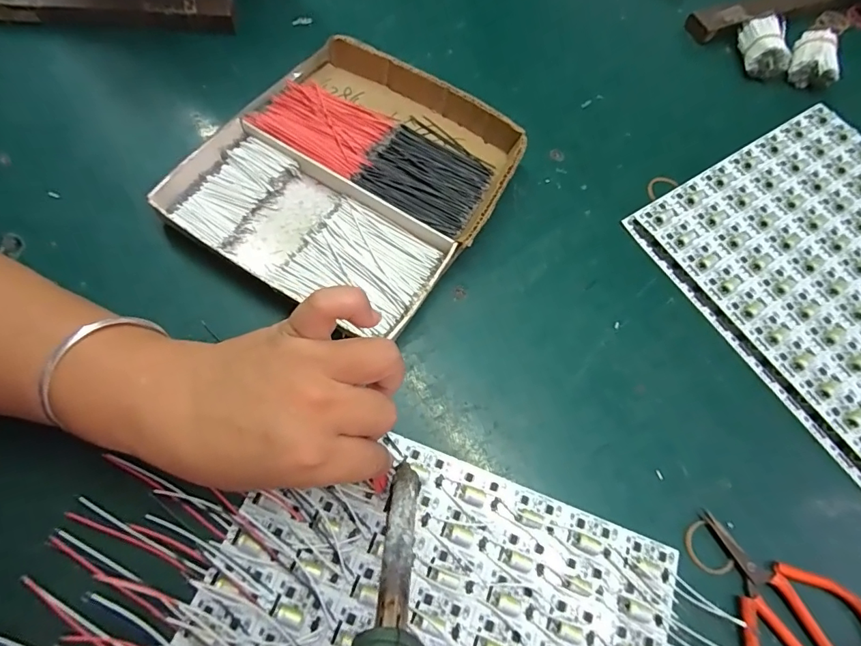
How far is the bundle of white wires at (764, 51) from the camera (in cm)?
43.0
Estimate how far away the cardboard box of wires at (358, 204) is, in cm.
33.2
